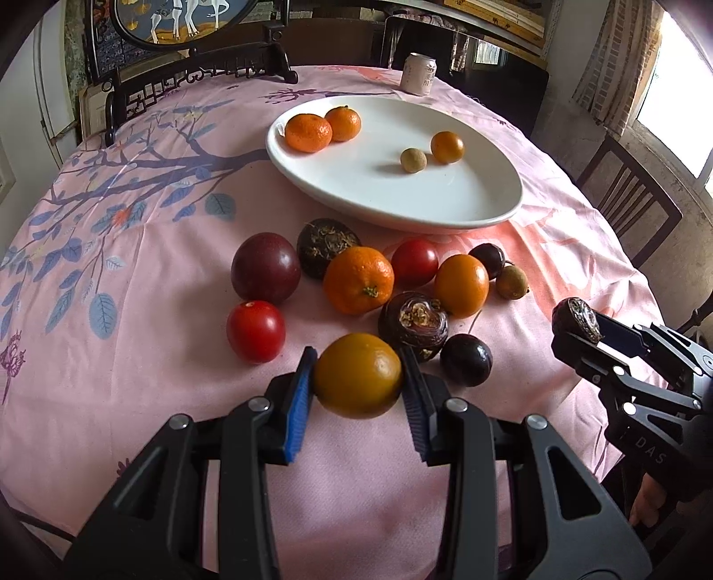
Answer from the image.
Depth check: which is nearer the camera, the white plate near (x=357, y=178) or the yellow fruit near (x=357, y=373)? the yellow fruit
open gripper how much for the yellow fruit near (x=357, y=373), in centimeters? 3.4 cm
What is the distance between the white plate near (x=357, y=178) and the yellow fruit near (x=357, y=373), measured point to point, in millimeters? 184 mm
